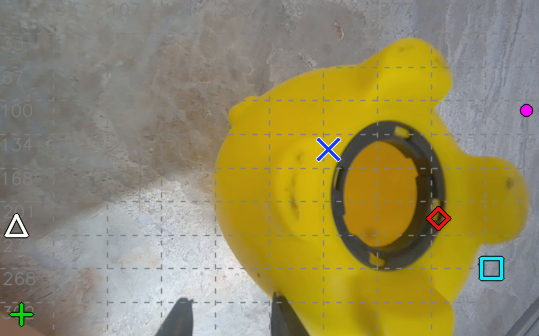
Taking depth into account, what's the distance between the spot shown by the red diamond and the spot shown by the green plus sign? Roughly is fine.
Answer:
189 mm
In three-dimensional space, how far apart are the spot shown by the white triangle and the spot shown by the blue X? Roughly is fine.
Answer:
140 mm
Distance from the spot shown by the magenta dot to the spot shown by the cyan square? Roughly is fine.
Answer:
179 mm
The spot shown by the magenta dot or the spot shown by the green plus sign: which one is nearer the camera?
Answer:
the spot shown by the green plus sign
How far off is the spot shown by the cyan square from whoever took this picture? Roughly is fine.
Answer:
348 mm
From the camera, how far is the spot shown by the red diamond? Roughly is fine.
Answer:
111 mm
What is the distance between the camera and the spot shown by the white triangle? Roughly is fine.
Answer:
102 mm
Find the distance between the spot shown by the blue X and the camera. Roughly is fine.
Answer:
94 mm
